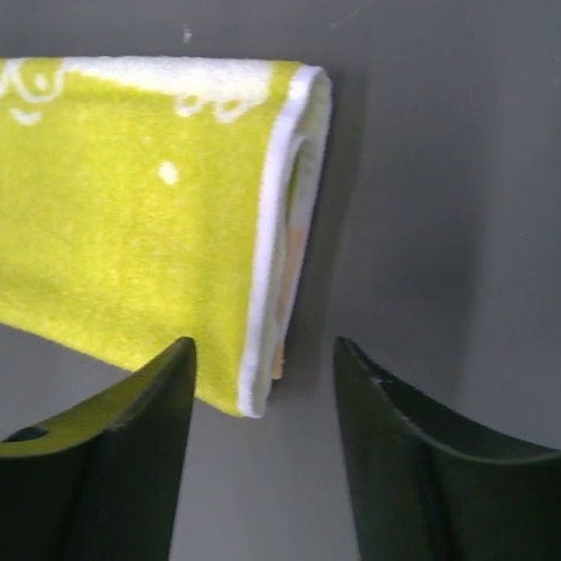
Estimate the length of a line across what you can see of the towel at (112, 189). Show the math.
True size ≈ 12.5 cm
Endpoints: (106, 362), (117, 58)
Size in pixels = √((117 − 106)² + (362 − 58)²) = 304 px
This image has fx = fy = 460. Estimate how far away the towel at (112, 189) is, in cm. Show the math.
Depth = focal length × true size / size in pixels = 460 × 12.5 / 304 = 18.9 cm
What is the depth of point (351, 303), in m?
0.170
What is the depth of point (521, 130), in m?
0.142
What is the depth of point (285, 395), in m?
0.184
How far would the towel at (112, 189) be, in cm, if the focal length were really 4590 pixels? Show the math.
Depth = focal length × true size / size in pixels = 4590 × 12.5 / 304 = 188.7 cm
